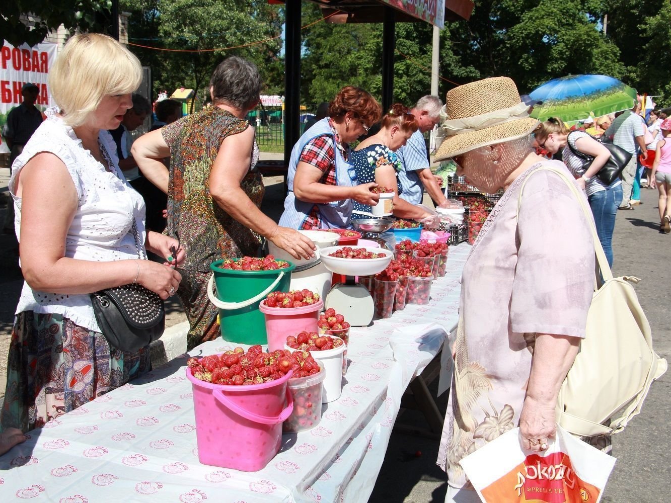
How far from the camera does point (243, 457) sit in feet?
5.35

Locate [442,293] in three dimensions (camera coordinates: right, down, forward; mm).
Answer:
(642, 253, 3691)

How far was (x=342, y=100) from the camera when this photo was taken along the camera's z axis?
3.66 metres

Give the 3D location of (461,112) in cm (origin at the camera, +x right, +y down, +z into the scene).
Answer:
(42, -47, 207)

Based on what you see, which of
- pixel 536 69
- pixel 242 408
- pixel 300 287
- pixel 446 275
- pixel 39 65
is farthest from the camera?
pixel 536 69

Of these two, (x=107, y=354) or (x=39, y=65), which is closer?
(x=107, y=354)

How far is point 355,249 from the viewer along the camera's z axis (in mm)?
2952

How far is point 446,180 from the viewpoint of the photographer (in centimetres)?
784

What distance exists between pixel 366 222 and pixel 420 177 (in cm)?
204

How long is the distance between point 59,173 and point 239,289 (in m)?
0.90

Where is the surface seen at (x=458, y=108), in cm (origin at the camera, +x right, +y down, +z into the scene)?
(42, -49, 208)

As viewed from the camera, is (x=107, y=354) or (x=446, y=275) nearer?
(x=107, y=354)

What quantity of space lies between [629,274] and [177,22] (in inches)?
962

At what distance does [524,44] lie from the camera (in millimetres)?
28753

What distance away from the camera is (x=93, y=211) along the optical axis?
1.97 m

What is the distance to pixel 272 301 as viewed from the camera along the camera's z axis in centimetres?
238

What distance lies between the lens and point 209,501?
4.97 ft

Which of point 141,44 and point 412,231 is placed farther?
point 141,44

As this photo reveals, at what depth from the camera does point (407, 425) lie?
390 cm

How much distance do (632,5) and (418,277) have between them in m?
40.3

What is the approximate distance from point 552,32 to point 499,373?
2935 centimetres

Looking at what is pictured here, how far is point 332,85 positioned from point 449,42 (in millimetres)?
6323

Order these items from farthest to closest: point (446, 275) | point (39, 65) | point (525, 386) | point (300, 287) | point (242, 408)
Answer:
point (39, 65), point (446, 275), point (300, 287), point (525, 386), point (242, 408)
